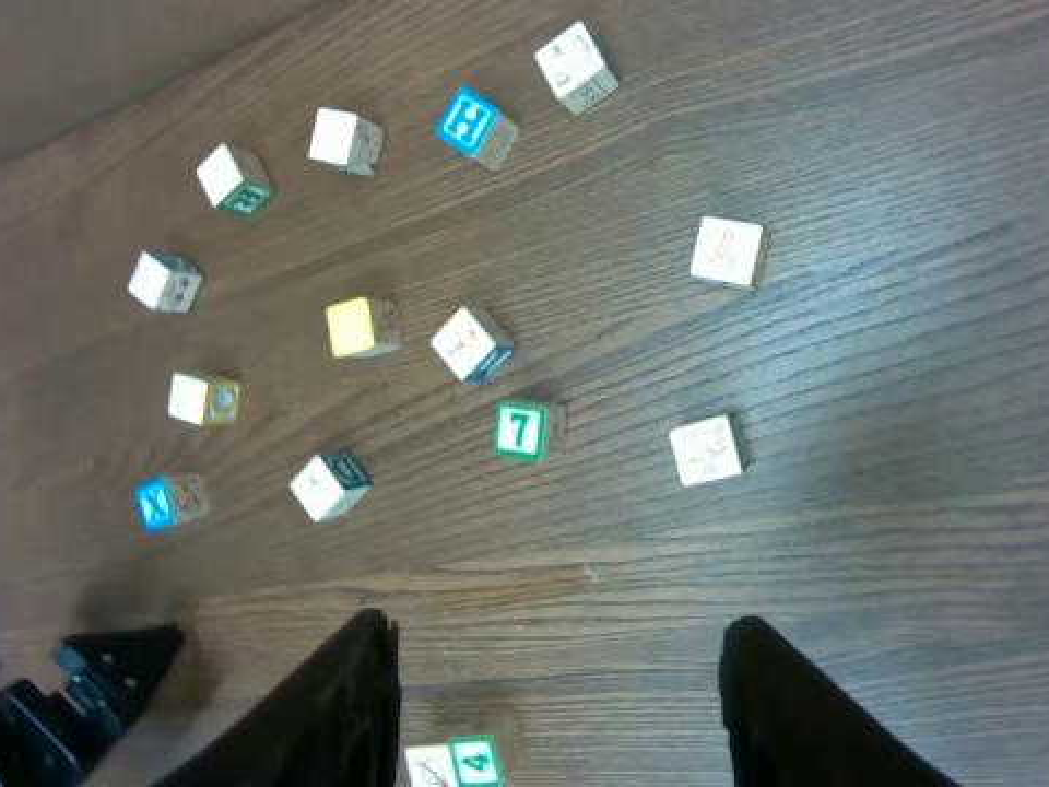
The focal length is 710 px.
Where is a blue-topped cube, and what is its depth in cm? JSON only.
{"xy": [479, 130], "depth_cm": 39.1}
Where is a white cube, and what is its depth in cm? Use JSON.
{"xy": [580, 77], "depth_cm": 37.2}
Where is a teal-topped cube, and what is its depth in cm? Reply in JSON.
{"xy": [230, 173], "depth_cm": 45.5}
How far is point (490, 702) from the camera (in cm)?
42.9
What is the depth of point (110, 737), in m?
0.421
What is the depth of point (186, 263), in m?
0.509
